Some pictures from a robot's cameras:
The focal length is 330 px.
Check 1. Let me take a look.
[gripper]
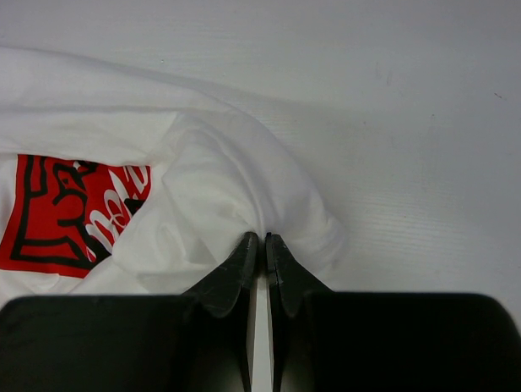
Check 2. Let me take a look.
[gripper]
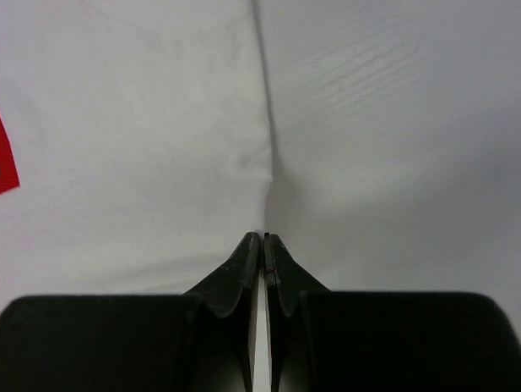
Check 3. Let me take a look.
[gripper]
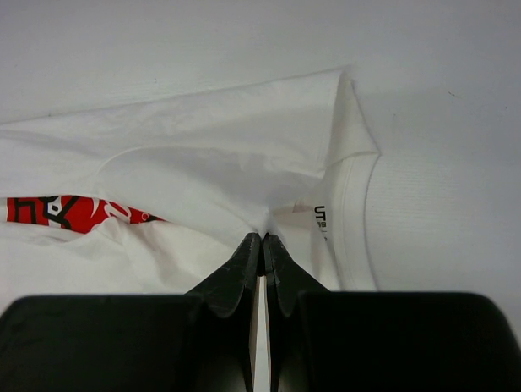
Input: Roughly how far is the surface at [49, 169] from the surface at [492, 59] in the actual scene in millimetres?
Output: 471 millimeters
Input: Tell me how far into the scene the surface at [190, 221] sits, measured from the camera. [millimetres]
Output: 306 millimeters
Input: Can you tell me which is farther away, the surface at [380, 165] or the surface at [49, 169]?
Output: the surface at [49, 169]
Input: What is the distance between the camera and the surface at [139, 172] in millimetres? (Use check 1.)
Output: 317 millimeters
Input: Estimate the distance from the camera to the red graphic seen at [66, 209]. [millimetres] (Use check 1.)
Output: 323 millimeters
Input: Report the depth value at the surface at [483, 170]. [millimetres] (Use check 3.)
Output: 297 millimeters
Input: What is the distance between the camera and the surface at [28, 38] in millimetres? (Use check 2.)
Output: 199 millimeters
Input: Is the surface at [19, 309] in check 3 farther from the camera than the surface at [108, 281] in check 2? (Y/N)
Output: N
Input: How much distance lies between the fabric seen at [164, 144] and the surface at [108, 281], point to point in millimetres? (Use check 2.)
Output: 103 millimeters
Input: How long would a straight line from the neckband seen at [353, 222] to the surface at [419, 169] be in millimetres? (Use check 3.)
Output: 78 millimeters
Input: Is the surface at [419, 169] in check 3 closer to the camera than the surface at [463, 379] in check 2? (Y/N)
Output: N
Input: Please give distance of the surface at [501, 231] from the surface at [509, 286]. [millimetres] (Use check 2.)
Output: 36 millimeters
